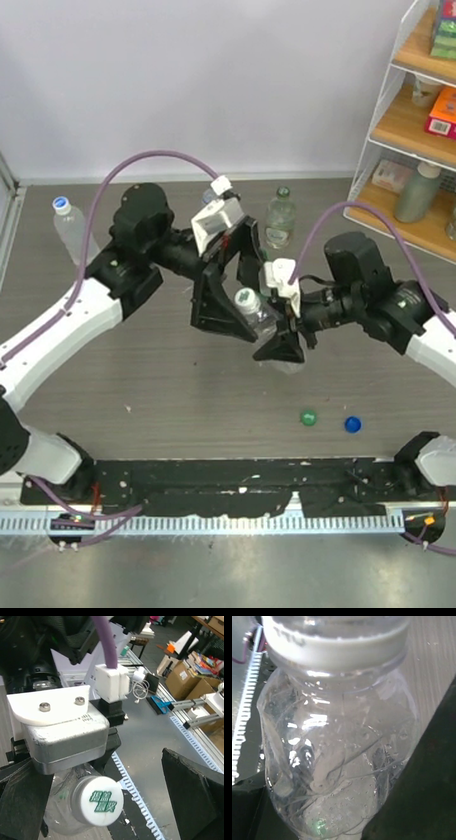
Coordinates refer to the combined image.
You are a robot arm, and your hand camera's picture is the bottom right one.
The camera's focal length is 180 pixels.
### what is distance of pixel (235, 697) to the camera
I'd say 42.6 cm.

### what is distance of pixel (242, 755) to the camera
I'd say 38.6 cm.

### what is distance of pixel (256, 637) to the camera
I'd say 47.7 cm.

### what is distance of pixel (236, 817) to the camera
I'd say 5.5 cm.

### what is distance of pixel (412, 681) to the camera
I'd say 42.0 cm.

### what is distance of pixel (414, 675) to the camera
I'd say 42.5 cm.

